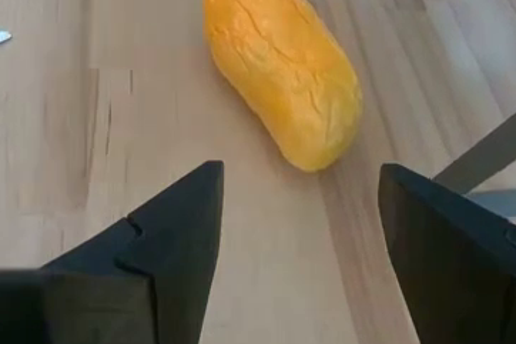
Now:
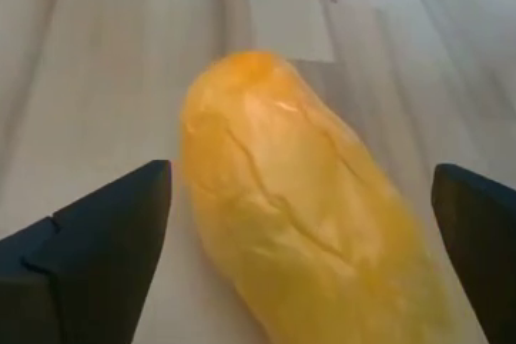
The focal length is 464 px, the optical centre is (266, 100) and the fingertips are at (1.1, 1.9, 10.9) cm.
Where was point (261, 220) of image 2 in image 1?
[257, 47]
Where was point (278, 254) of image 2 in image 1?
[267, 66]
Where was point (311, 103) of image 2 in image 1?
out of view
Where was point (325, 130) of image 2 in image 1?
[292, 0]
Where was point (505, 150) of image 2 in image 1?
[413, 32]
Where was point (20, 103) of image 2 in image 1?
out of view
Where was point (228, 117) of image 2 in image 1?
out of view
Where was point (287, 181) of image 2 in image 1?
[271, 27]
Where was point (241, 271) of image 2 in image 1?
[245, 78]
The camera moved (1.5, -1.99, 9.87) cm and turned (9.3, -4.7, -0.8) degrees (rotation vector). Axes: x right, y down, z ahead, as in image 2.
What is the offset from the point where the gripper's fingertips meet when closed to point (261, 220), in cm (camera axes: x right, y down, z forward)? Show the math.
Match in image 1: (257, 47)
Lens distortion: small
Corrected for the turn = (257, 47) rotated by (-9.3, 4.7, 0.8) degrees = (295, 123)
Shift in y = 123 - 220 = -97 px
Pixels from centre = 123 - 100 = 23 px
Depth = (focal length * move down - pixels from centre * move ahead) / shift = (464 * (-1.99) - 23 * 9.87) / (-97) = (-923.36 - 227.01) / (-97) = -1150.37 / (-97) = 11.9 cm
Right of the camera = (x - centre x) * depth / focal length = (261 - 266) * 11.9 / 464 = -0.1 cm
Down from the camera = (y - centre y) * depth / focal length = (220 - 100) * 11.9 / 464 = 3.1 cm
Offset = (right, down, depth) - fingertips = (-0.1, 3.1, 11.9) - (1.1, 1.9, 10.9) = (-1.2, 1.2, 1.0) cm
Between the fingers? maybe
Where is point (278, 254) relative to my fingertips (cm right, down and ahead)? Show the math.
Match in image 1: (267, 66)
Lens distortion: small
Corrected for the turn = (267, 66) rotated by (-9.3, 4.7, 0.8) degrees = (305, 142)
Shift in y = 142 - 254 = -112 px
Pixels from centre = 142 - 100 = 42 px
Depth = (focal length * move down - pixels from centre * move ahead) / shift = (464 * (-1.99) - 42 * 9.87) / (-112) = (-923.36 - 414.54) / (-112) = -1337.9 / (-112) = 11.9 cm
Right of the camera = (x - centre x) * depth / focal length = (278 - 266) * 11.9 / 464 = 0.3 cm
Down from the camera = (y - centre y) * depth / focal length = (254 - 100) * 11.9 / 464 = 3.9 cm
Offset = (right, down, depth) - fingertips = (0.3, 3.9, 11.9) - (1.1, 1.9, 10.9) = (-0.8, 2.0, 1.0) cm
Between the fingers? no
